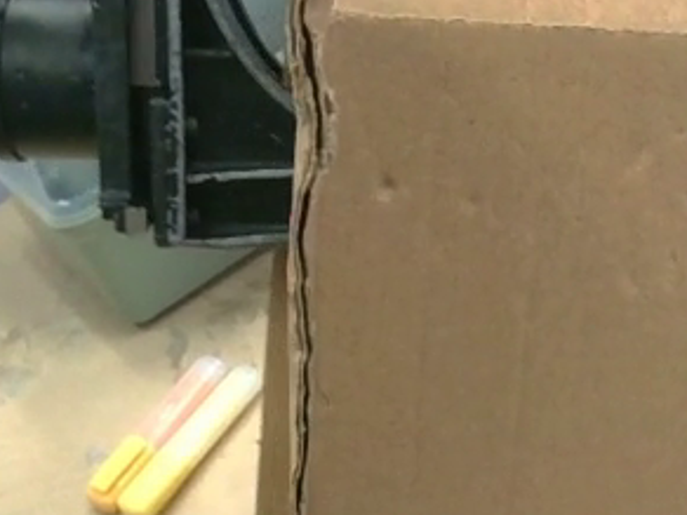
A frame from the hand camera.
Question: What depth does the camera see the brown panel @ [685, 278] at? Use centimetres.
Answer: About 15.4 centimetres from the camera.

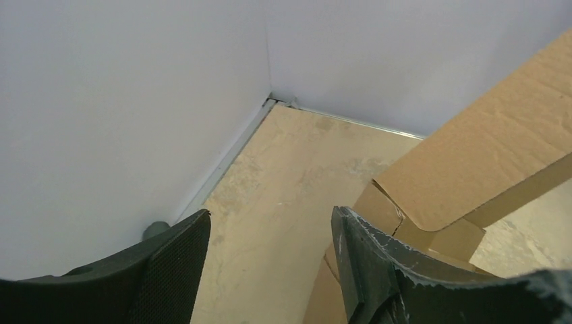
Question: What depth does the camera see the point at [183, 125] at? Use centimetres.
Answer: About 53.0 centimetres from the camera.

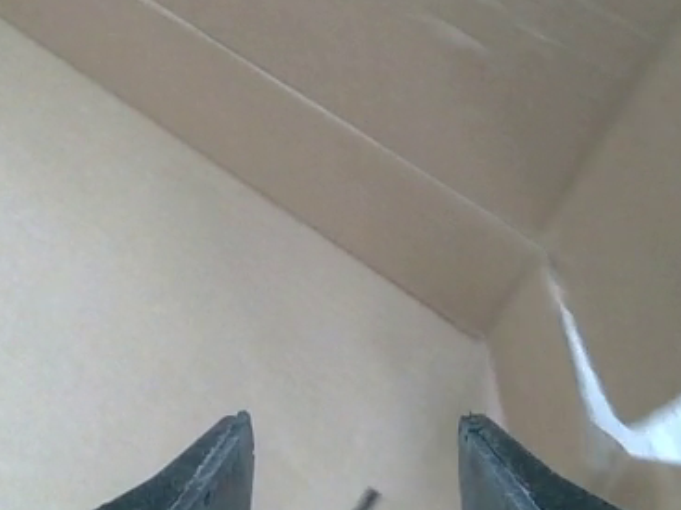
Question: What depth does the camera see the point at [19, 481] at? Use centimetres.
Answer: About 26.1 centimetres from the camera.

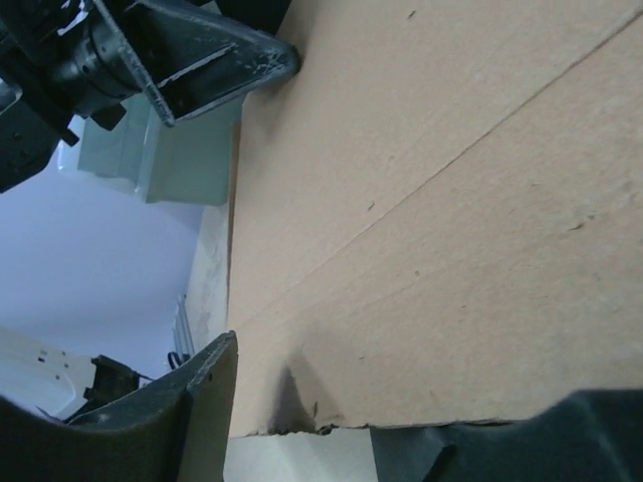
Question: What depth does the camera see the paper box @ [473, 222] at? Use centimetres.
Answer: About 9.0 centimetres from the camera.

